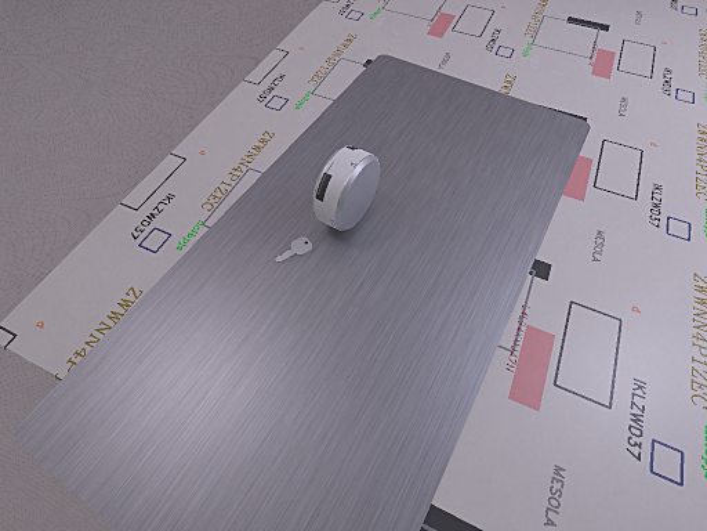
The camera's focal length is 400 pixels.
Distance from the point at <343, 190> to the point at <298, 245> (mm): 88 millimeters
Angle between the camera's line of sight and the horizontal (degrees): 58°
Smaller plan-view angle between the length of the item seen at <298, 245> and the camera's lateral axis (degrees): 35°
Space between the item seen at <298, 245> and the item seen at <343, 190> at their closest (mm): 25 millimeters
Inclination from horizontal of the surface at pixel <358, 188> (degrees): 89°
